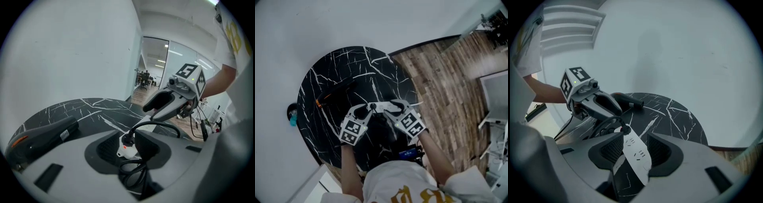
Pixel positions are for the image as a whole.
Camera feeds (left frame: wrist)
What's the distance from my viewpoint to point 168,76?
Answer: 1.631 m
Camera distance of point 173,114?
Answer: 0.110 m
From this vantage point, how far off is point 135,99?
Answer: 2.211 m
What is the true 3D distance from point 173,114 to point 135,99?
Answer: 2.116 m
